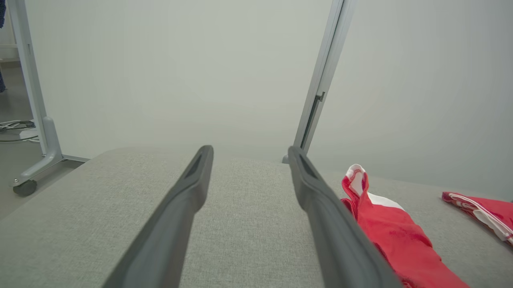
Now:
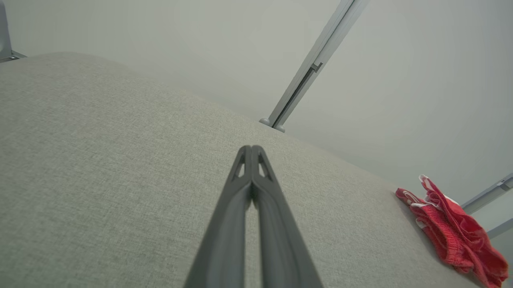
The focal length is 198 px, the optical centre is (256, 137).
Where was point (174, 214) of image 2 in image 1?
[231, 275]
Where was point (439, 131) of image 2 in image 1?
[466, 118]
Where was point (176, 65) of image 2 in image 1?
[198, 131]
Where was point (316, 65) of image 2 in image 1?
[320, 95]
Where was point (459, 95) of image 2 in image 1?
[471, 78]
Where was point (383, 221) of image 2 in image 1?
[435, 232]
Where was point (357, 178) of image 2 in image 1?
[395, 193]
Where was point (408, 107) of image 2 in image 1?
[424, 105]
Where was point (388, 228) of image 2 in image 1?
[443, 239]
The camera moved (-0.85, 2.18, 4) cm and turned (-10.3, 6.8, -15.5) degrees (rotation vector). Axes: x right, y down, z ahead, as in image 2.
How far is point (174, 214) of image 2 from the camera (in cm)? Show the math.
In image 1: (231, 275)
Lens distortion: small
With the camera's turn undone = (231, 275) rotated by (10.3, -6.8, 15.5) degrees = (181, 218)
Parallax in x = 181 − 174 = 7 px, too small to triangulate
Depth ≈ 18.8 cm
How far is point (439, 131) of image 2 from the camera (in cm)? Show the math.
In image 1: (466, 118)
Lens distortion: too large to triangulate
Depth ≈ 76.5 cm
